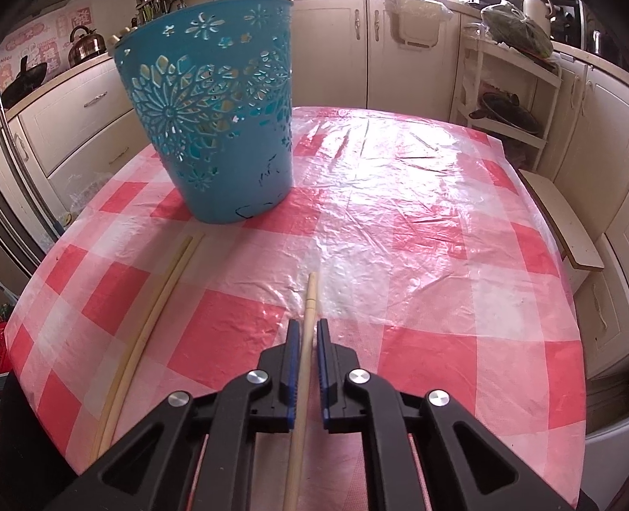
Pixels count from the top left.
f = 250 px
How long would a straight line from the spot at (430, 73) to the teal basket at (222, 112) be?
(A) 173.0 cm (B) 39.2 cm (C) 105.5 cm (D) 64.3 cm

(C) 105.5 cm

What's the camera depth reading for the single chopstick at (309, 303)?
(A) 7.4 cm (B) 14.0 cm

(B) 14.0 cm

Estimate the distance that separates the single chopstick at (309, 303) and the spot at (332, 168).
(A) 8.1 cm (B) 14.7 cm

(B) 14.7 cm

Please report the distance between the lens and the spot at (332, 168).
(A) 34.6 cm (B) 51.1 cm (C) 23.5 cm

(C) 23.5 cm

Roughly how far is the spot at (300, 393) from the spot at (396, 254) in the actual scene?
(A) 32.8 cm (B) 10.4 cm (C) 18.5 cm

(B) 10.4 cm

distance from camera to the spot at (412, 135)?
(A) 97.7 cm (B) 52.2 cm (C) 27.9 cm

(C) 27.9 cm

